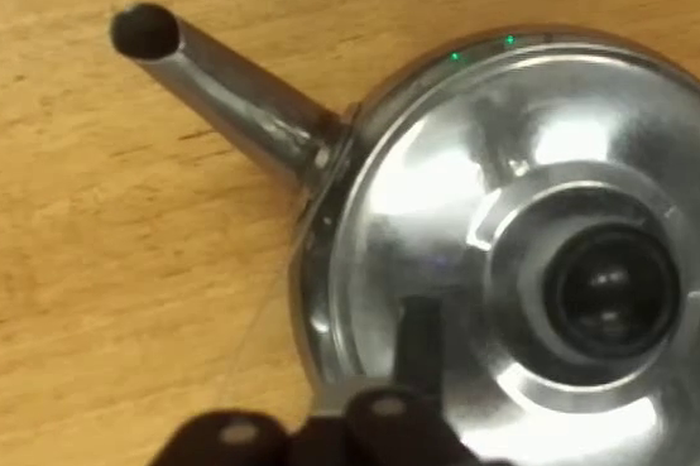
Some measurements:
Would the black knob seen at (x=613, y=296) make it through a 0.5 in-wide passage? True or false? False.
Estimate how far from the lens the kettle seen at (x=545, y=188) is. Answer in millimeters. About 177 mm.
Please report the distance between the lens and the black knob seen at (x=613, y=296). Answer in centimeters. Its depth is about 17.1 cm.
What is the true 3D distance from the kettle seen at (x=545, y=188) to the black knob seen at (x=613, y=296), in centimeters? Straight line: 2.4 cm.
